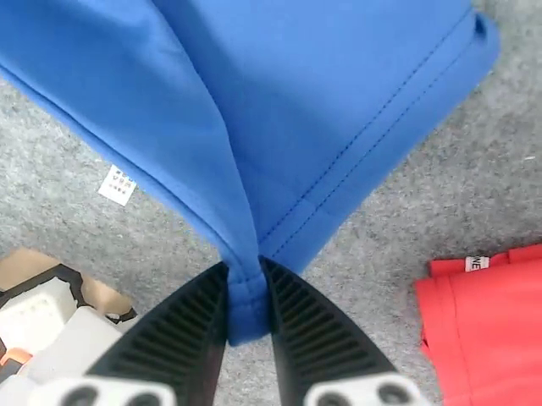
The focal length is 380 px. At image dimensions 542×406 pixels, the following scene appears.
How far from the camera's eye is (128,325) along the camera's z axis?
243 mm

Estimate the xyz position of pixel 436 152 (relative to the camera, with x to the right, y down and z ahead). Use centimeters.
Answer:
(7.0, -2.3, 17.2)

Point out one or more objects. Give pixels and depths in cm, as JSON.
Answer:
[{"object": "red shirt", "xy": [487, 331], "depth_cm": 18.9}, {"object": "blue shirt", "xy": [279, 111], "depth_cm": 15.4}]

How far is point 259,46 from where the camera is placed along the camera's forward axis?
146 millimetres

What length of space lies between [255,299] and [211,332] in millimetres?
24

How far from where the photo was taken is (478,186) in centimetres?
17.8

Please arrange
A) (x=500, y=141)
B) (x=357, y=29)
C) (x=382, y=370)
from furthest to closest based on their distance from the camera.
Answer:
(x=500, y=141), (x=357, y=29), (x=382, y=370)

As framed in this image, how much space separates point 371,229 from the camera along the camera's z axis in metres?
0.20

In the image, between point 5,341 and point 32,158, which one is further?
point 5,341

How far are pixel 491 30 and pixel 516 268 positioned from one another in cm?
10.5

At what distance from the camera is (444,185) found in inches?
7.06

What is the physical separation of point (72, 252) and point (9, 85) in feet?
0.32

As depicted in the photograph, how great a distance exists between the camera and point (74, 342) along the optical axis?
0.661 ft

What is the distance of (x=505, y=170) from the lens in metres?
0.17

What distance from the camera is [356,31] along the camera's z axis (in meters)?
0.14

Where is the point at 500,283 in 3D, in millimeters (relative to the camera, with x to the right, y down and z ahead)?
(103, 37, 178)

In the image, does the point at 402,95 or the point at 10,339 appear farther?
the point at 10,339

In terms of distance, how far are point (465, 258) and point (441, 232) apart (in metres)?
0.02
